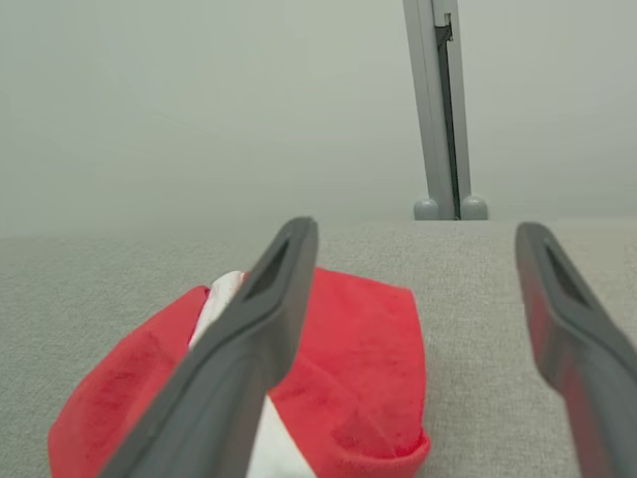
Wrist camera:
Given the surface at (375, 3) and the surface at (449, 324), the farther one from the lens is the surface at (375, 3).
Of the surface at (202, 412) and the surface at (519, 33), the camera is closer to the surface at (202, 412).
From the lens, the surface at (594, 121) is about 0.59 metres away.
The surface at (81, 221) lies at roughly 1.00 metres from the camera.
